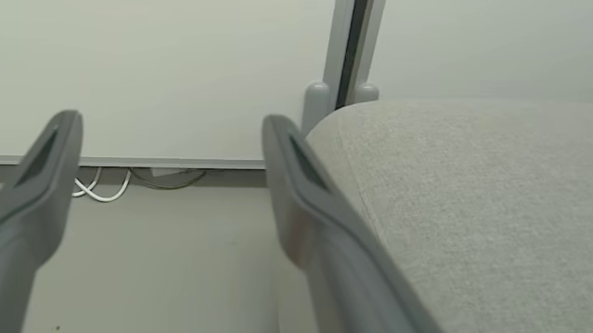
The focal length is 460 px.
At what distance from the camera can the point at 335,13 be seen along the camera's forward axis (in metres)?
0.714

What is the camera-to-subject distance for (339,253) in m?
0.076

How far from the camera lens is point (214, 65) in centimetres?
72.6

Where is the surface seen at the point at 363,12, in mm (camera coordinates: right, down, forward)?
(102, -239, 732)

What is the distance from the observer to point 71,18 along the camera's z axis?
2.074ft

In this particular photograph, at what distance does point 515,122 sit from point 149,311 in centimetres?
50.9

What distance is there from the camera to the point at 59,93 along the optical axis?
0.700 m

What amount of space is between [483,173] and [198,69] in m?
0.467

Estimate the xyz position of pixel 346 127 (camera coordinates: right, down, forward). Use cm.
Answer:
(4.8, -4.0, 48.6)

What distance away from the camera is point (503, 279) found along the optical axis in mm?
315

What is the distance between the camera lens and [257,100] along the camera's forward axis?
30.67 inches

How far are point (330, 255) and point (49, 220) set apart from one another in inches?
1.94

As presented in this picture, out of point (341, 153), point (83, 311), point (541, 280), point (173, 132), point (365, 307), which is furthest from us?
point (173, 132)

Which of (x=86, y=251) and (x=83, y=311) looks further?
(x=86, y=251)

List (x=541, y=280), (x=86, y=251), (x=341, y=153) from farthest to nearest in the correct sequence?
(x=86, y=251), (x=341, y=153), (x=541, y=280)

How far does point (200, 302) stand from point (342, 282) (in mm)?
654

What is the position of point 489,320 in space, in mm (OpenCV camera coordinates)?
(102, 83, 294)

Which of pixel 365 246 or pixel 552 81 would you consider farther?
pixel 552 81

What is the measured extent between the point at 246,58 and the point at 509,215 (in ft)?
1.566

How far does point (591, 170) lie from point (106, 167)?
770 mm

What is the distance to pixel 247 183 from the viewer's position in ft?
3.019

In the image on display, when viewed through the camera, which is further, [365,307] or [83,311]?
[83,311]

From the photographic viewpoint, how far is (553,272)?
31.8cm
